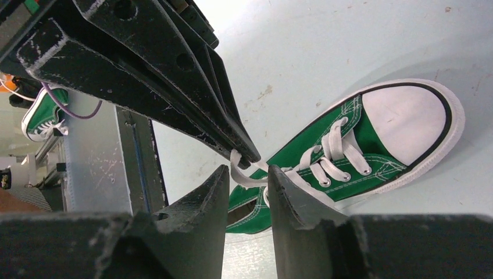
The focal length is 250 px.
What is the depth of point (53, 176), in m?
0.812
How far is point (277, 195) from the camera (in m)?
0.099
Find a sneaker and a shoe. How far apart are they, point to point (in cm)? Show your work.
Sneaker: pixel (43, 117), depth ~ 79.4 cm
Shoe: pixel (382, 136), depth ~ 20.1 cm
Gap across the image ~ 76.8 cm
Depth gap = 79.4 - 20.1 = 59.3 cm
Total distance = sqrt(gap across the image**2 + depth gap**2) = sqrt(76.8**2 + 59.3**2) = 97.0 cm
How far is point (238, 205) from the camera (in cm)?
27.8
